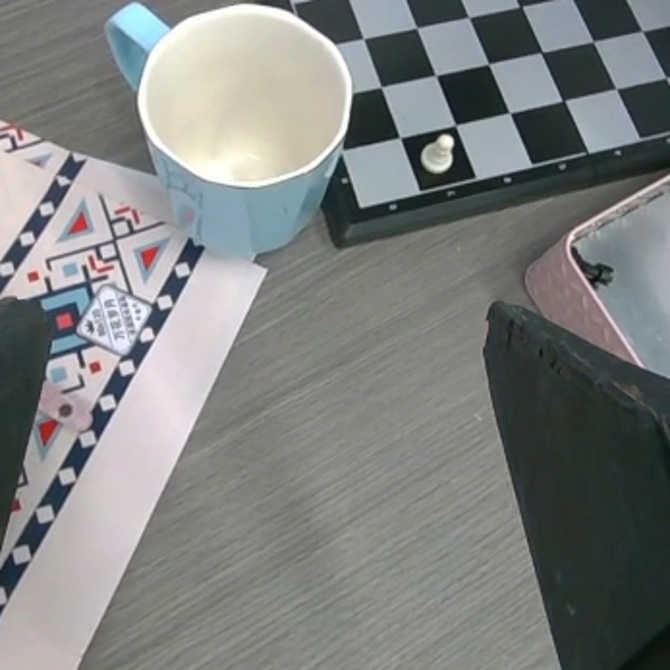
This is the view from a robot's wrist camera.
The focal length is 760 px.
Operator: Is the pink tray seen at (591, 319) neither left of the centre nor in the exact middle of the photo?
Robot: Yes
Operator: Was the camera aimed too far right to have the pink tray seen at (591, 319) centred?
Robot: No
